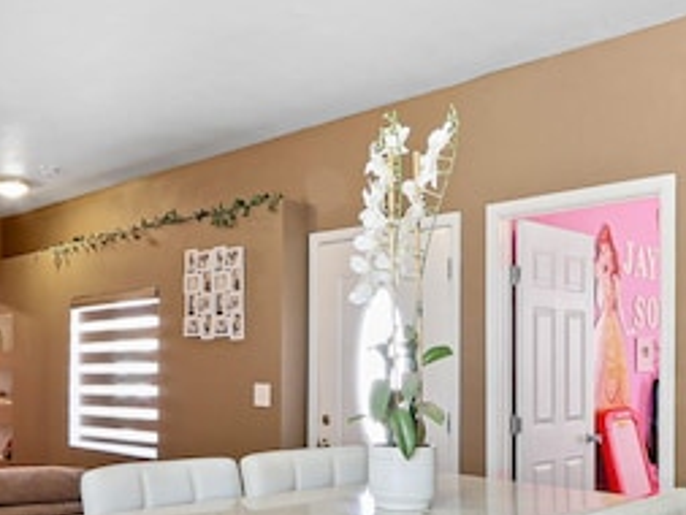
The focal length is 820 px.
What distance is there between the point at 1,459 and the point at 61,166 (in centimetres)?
280

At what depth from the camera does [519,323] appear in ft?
12.9

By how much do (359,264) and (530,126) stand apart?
2318mm

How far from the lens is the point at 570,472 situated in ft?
13.3

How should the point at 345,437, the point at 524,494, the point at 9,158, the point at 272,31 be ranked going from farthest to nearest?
1. the point at 9,158
2. the point at 345,437
3. the point at 272,31
4. the point at 524,494

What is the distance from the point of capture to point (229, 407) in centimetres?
503

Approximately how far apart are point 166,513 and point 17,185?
510 cm

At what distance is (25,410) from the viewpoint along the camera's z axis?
261 inches

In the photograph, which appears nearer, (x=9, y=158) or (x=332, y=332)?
(x=332, y=332)

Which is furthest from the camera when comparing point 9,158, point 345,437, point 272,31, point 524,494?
point 9,158

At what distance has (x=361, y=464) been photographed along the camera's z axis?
2.50 m

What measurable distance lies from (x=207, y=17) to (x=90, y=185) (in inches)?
129

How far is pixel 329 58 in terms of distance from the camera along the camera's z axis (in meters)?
3.93

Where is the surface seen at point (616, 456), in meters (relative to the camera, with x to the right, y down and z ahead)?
(1.67, 1.23, 4.99)

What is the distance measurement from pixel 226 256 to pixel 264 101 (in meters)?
1.05

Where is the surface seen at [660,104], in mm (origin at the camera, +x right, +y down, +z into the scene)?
(1286, -600, 3556)

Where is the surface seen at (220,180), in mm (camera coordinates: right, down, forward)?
(-808, -479, 5457)

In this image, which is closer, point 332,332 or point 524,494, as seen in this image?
point 524,494

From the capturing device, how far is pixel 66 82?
13.9 ft

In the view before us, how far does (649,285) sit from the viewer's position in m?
5.60

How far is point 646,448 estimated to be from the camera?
17.1 ft

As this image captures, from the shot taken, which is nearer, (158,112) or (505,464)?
(505,464)

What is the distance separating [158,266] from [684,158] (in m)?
3.45
